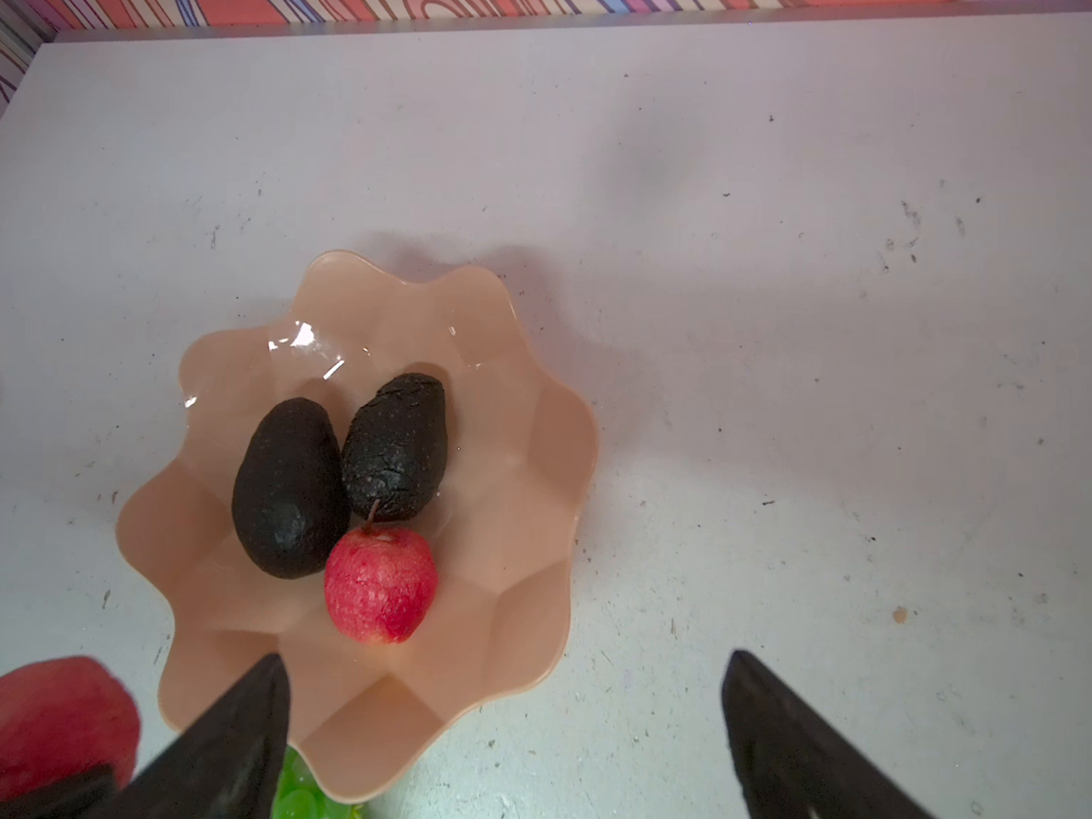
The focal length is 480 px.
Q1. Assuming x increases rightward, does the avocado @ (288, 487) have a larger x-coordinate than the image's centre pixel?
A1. no

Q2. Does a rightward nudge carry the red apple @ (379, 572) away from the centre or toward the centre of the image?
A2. toward the centre

